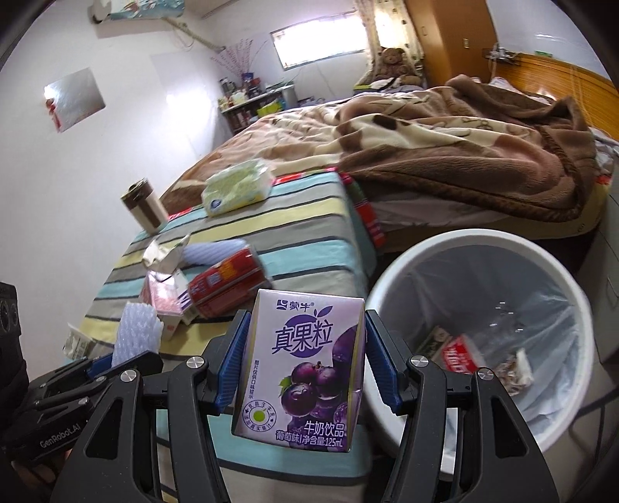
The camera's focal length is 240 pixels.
Q: At which pixel can you see a white bin, and how far away, in centimeters? Format: JSON
A: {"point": [484, 252], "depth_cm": 21.1}
Q: Measure point <430, 307> to point <351, 262>, straight line. Answer in centimeters. Format: JSON
A: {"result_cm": 11.9}
Q: what is distance of the purple milk carton to the camera
Answer in centimeters. Format: JSON
A: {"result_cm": 8.7}
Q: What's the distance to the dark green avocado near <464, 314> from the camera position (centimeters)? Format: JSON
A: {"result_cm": null}
